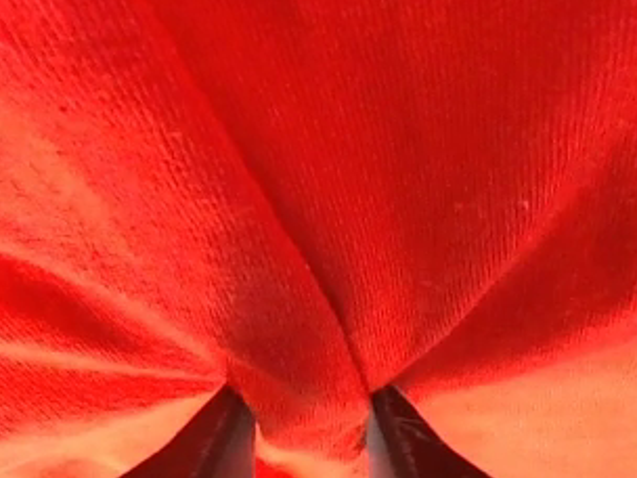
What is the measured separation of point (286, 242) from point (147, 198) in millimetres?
20

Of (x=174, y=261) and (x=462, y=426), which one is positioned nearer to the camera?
(x=174, y=261)

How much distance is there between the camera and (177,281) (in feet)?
0.357

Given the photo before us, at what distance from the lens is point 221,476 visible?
9.5cm

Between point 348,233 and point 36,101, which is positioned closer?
point 36,101

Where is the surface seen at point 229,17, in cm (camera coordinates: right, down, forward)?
(-0.9, -2.1, 8.1)

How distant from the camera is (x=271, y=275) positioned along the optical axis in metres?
0.110

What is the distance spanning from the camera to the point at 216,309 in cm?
11.4

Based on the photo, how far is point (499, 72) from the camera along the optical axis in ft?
0.283

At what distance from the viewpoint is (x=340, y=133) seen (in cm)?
9.4

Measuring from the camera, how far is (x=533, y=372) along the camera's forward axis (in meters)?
0.130

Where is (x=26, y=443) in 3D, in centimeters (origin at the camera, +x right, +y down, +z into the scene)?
(-5.1, 3.6, 14.1)

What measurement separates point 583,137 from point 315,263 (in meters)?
0.038

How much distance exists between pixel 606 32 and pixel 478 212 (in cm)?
2.9

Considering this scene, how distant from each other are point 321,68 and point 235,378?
5.9 cm

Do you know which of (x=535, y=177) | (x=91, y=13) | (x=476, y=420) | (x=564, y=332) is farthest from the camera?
(x=476, y=420)

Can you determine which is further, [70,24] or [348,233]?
[348,233]

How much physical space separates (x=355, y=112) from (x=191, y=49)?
0.063 feet

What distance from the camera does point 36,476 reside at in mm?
167

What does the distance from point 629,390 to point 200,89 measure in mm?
94

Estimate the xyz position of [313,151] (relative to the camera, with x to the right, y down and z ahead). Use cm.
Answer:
(-0.1, -1.0, 9.6)

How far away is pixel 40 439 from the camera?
0.458ft

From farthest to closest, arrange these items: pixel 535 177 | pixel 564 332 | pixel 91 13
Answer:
pixel 564 332, pixel 535 177, pixel 91 13
